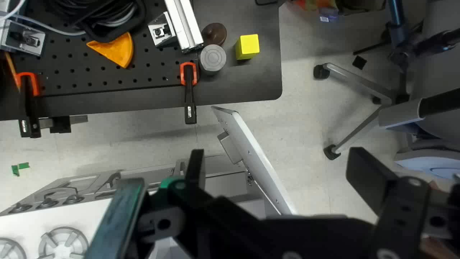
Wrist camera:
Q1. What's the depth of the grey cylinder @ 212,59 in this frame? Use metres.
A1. 0.43 m

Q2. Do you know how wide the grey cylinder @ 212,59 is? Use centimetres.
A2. 4 cm

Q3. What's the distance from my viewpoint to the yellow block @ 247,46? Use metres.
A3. 0.44 m

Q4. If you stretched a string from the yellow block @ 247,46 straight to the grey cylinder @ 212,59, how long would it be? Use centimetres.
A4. 6 cm

